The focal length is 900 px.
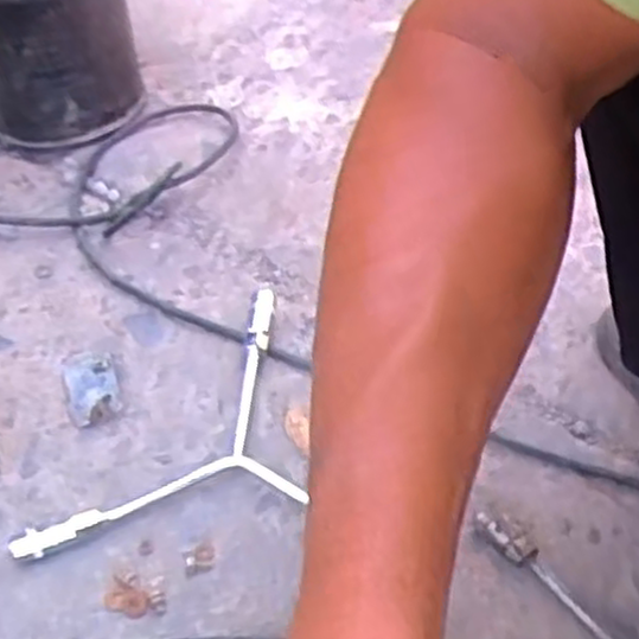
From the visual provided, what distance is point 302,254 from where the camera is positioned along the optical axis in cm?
71.9

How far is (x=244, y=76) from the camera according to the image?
0.89 metres

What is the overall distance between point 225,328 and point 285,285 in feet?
0.21

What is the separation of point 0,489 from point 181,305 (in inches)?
7.18

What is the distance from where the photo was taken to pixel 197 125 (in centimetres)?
83.8

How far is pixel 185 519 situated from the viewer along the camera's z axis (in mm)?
562

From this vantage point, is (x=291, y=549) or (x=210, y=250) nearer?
(x=291, y=549)

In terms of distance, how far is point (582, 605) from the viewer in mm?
519

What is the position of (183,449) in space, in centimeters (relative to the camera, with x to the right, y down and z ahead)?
(-8.8, 8.5, 59.6)

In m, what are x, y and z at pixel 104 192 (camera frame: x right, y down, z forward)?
(-0.178, -0.106, 0.775)

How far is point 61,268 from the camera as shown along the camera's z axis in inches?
27.81

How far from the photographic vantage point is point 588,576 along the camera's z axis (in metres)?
0.53

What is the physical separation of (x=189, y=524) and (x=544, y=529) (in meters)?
0.22

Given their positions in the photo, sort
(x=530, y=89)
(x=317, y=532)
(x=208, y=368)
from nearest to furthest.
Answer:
(x=317, y=532) < (x=530, y=89) < (x=208, y=368)

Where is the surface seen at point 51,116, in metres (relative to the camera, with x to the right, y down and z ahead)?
(-0.223, -0.170, 0.782)

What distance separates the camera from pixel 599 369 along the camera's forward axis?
63.4 centimetres

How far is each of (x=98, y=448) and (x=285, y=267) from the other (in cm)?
20.5

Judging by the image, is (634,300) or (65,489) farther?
(65,489)

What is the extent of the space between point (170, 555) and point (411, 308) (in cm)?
33.1

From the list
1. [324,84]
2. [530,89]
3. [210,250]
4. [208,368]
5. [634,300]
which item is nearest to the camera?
[530,89]

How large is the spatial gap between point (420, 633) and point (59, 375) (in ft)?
1.50

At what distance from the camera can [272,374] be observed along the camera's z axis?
63.1cm

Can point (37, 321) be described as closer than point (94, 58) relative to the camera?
Yes
